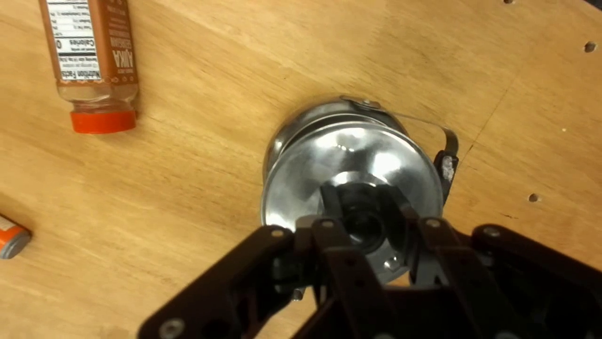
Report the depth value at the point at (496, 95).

about 283 mm

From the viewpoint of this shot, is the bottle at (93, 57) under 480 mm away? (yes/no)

yes

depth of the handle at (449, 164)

about 235 mm

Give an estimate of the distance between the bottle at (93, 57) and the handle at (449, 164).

about 252 mm

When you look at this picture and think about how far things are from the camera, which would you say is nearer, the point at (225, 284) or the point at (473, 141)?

the point at (225, 284)

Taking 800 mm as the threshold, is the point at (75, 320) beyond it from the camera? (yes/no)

no

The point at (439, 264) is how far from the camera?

about 101 mm

